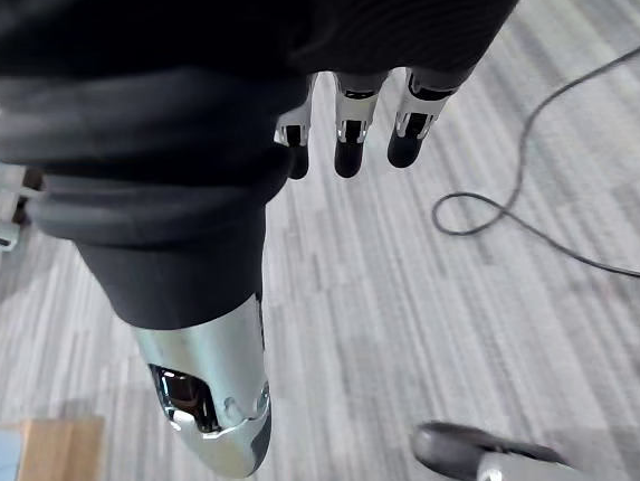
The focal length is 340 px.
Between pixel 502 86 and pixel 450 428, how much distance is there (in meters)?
0.665

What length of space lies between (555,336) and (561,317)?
30 millimetres

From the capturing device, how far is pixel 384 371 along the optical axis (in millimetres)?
629

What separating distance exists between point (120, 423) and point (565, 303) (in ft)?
3.652

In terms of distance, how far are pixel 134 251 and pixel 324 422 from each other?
681 millimetres

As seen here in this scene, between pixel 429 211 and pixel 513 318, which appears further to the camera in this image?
pixel 429 211

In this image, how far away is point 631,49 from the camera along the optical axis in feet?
2.154

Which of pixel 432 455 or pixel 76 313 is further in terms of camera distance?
pixel 76 313

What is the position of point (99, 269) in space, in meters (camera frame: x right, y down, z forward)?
(-0.046, 0.006, 0.068)

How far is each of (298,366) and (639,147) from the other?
71.6 centimetres

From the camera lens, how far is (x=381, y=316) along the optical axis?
675 millimetres

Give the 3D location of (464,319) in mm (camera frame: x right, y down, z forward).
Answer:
(245, 135, 596)

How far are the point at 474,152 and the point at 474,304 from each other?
0.312 metres

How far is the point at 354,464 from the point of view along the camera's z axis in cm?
59.5

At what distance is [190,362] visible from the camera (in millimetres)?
83

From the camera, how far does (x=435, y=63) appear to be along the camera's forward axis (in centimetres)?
7.5

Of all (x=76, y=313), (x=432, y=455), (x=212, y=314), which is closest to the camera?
(x=212, y=314)

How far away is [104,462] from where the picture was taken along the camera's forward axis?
896mm

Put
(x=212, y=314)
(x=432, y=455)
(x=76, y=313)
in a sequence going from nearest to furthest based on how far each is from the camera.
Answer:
1. (x=212, y=314)
2. (x=432, y=455)
3. (x=76, y=313)

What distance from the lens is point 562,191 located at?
2.004 feet

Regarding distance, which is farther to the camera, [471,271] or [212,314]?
[471,271]

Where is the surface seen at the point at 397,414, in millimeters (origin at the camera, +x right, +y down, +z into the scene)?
(132, 300, 590)

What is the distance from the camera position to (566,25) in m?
0.715
